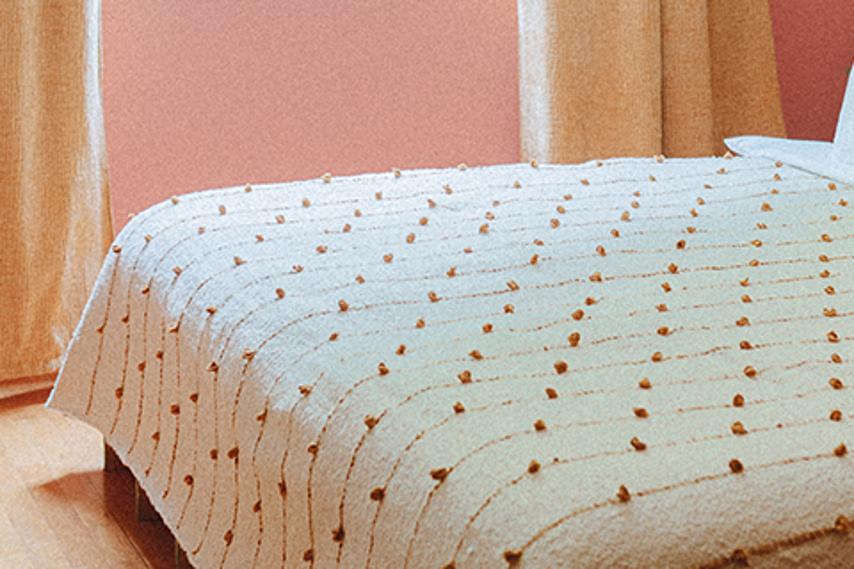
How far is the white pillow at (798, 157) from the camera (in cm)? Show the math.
Edge pixels: (730, 137), (853, 175)
Physical size: about 25.9 cm
Size in pixels = sqrt((853 - 730)^2 + (175 - 137)^2) = 129 px
Focal length: about 2010 px
Distance = focal length * physical size / size in pixels = 2010 * 25.9 / 129 = 403.6 cm
